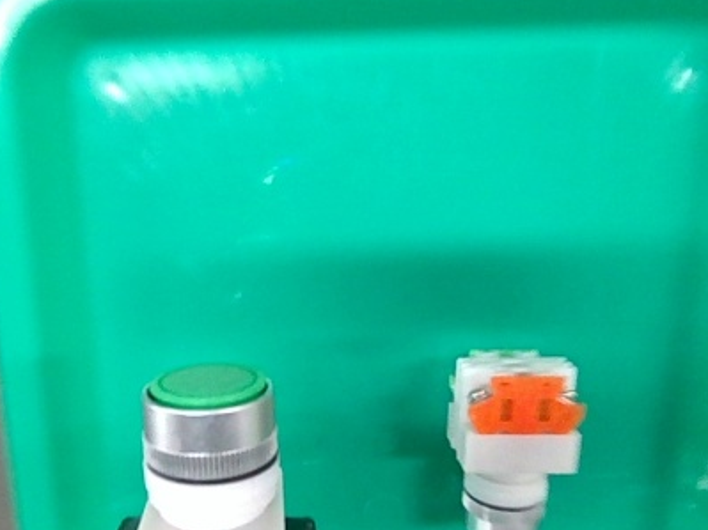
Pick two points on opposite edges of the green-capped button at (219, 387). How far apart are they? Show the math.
Physical size: about 2.4 cm
Endpoints: (149, 387), (267, 387)
Apparent size = 267 - 149 = 118 px
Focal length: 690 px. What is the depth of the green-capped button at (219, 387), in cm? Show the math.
Depth = focal length * physical size / apparent size = 690 * 2.4 / 118 = 14.0 cm
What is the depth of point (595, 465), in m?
0.255
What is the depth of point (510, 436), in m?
0.223
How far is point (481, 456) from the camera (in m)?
0.225
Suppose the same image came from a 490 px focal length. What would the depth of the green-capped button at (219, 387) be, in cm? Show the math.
Depth = focal length * physical size / apparent size = 490 * 2.4 / 118 = 10.0 cm
